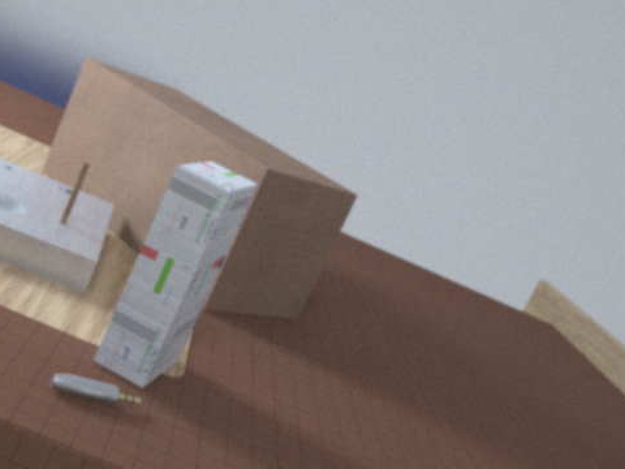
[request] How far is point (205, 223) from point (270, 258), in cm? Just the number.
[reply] 20.2
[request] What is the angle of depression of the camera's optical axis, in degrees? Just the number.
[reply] 10
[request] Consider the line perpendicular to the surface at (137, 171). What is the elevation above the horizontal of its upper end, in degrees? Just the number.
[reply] 0
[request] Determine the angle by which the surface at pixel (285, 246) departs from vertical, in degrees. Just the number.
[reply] 0
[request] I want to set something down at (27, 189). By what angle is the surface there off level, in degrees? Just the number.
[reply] 0
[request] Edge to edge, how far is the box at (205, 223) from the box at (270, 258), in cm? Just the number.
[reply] 10.3
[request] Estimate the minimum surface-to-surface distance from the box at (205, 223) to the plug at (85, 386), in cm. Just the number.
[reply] 2.2
